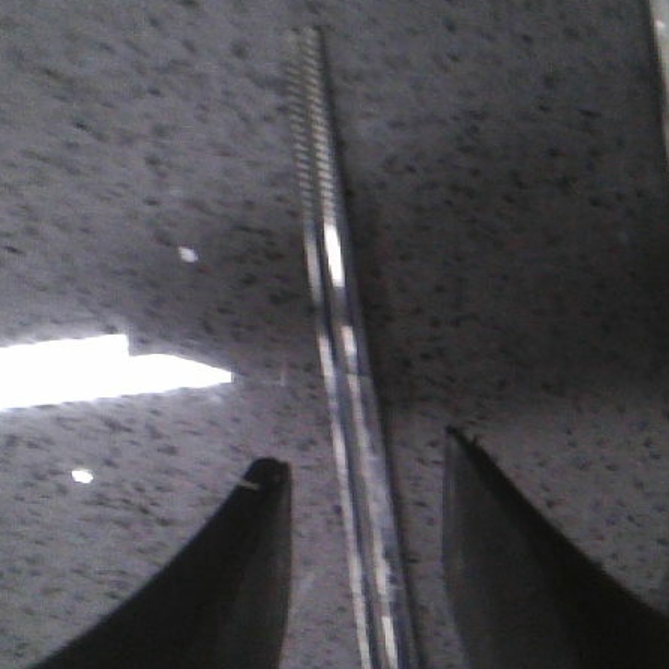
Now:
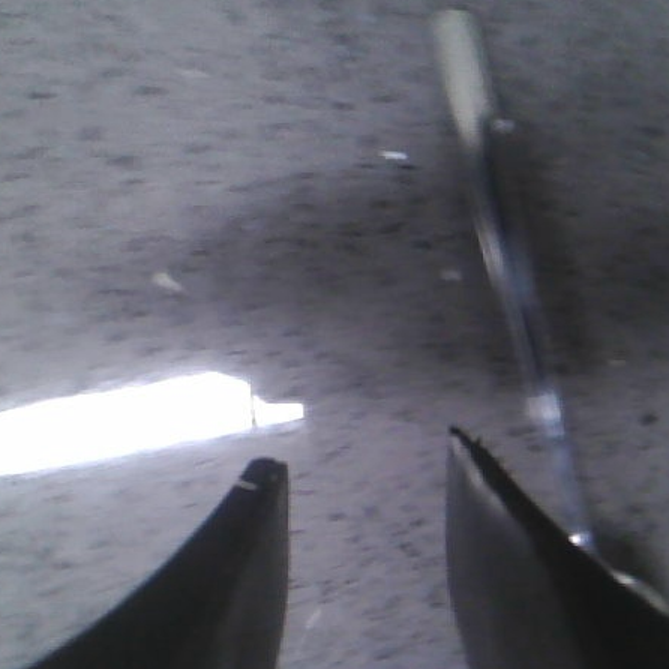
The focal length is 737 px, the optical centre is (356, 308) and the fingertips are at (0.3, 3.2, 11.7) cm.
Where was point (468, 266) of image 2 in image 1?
[646, 229]
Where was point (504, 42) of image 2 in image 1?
out of view
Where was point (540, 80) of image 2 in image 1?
out of view
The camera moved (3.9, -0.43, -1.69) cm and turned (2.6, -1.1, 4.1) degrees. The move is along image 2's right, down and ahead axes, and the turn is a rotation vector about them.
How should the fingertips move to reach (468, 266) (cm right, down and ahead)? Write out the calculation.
Same point in image 1: (646, 229)
Lens distortion: small
Without the rotation = (646, 229) rotated by (-2.6, 1.1, -4.1) degrees = (656, 241)
Shift in x = 656 - 468 = 188 px
Pixels from centre = 656 - 356 = 300 px
Depth = (focal length * move right - pixels from centre * move ahead) / shift = (737 * 3.9 - 300 * (-1.69)) / 188 = (2874.3 - (-507)) / 188 = 3381.3 / 188 = 18.0 cm
Right of the camera = (x - centre x) * depth / focal length = (468 - 356) * 18.0 / 737 = 2.7 cm
Down from the camera = (y - centre y) * depth / focal length = (266 - 308) * 18.0 / 737 = -1.0 cm
From the fingertips = (right, down, depth) - fingertips = (2.7, -1.0, 18.0) - (0.3, 3.2, 11.7) = (2.4, -4.2, 6.3) cm
Between the fingers? no
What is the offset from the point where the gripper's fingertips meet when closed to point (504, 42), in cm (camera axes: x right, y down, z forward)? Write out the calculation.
Same point in image 1: out of view, so can't triangulate
Estimated depth: about 17.6 cm
Right of the camera = (x - centre x) * depth / focal length = (504 - 356) * 17.6 / 737 = 3.5 cm
Down from the camera = (y - centre y) * depth / focal length = (42 - 308) * 17.6 / 737 = -6.4 cm
From the fingertips = (right, down, depth) - fingertips = (3.5, -6.4, 17.6) - (0.3, 3.2, 11.7) = (3.2, -9.6, 5.9) cm
Between the fingers? no
